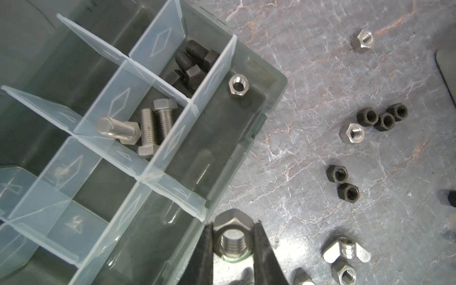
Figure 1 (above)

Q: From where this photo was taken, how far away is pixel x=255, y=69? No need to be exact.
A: 17cm
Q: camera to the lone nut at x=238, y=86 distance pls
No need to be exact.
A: 19cm
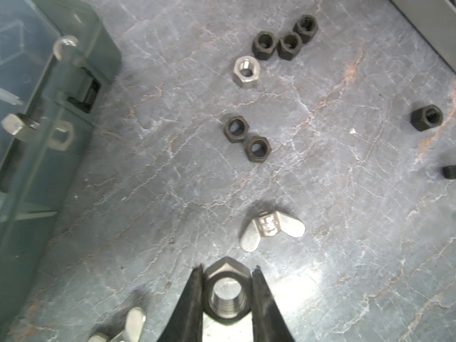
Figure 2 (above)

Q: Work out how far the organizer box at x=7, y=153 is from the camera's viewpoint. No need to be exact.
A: 16cm
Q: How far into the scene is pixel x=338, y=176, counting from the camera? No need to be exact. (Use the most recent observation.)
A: 18cm
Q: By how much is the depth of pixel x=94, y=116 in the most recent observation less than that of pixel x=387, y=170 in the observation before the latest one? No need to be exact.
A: 5cm
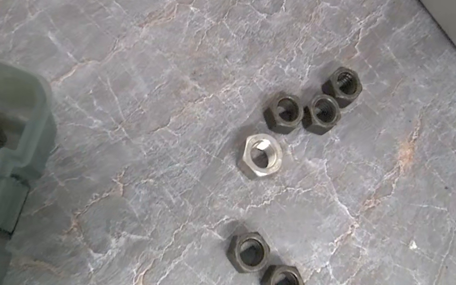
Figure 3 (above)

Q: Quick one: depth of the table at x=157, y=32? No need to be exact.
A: 23cm
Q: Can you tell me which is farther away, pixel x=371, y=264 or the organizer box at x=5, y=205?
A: pixel x=371, y=264
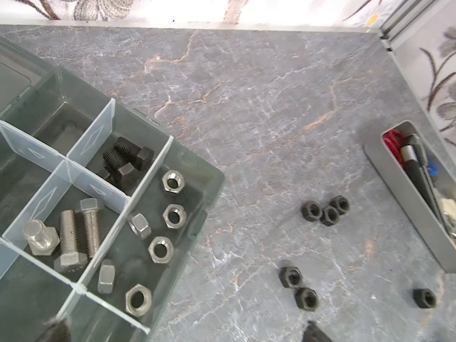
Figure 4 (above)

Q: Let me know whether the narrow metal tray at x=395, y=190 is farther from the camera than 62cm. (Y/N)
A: N
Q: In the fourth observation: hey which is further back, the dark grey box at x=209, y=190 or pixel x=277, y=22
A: pixel x=277, y=22
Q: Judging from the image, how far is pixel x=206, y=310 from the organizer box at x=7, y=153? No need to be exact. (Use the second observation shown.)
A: 21cm
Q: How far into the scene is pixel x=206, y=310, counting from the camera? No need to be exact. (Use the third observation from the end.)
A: 9cm
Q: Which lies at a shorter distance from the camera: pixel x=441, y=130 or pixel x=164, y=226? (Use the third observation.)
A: pixel x=164, y=226
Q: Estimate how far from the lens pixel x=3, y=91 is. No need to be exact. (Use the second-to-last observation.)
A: 16cm
